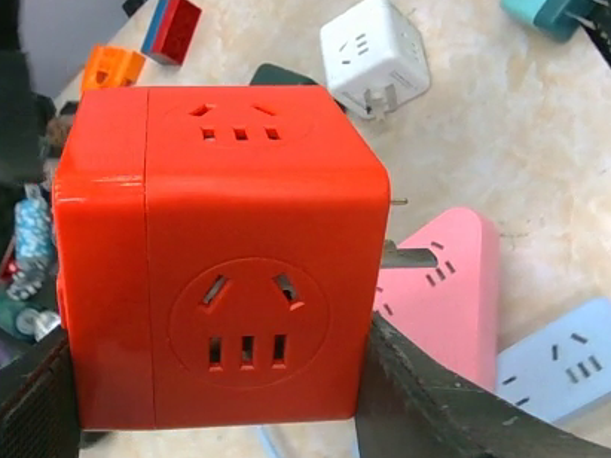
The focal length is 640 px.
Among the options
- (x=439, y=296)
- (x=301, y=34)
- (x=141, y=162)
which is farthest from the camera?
(x=301, y=34)

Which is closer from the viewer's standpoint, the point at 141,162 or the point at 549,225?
the point at 141,162

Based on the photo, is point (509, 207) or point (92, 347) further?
point (509, 207)

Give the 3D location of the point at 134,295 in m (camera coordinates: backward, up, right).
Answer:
(-0.113, -0.012, -0.031)

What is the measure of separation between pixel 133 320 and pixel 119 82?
2.174ft

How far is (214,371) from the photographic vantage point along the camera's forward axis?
0.412ft

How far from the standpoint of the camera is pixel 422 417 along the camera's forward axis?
100 millimetres

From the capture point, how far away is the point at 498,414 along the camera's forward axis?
9.3cm

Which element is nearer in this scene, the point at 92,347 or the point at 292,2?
the point at 92,347

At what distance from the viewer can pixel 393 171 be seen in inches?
18.69

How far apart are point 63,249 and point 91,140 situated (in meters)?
0.023

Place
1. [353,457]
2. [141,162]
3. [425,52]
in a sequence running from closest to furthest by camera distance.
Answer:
[141,162] → [353,457] → [425,52]

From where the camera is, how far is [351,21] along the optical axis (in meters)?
0.461

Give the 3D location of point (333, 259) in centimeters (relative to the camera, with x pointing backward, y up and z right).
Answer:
(-11.9, -0.6, 0.5)

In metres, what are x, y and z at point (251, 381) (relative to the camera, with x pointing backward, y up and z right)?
(-0.129, -0.031, -0.011)

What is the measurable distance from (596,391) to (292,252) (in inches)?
10.67

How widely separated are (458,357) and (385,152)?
187 millimetres

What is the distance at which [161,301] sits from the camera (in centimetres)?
11.5

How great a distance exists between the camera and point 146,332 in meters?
0.117

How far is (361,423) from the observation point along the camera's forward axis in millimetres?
141

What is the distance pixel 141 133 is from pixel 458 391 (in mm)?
73

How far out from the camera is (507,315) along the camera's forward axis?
0.396 metres

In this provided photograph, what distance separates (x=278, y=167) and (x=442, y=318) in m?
0.258
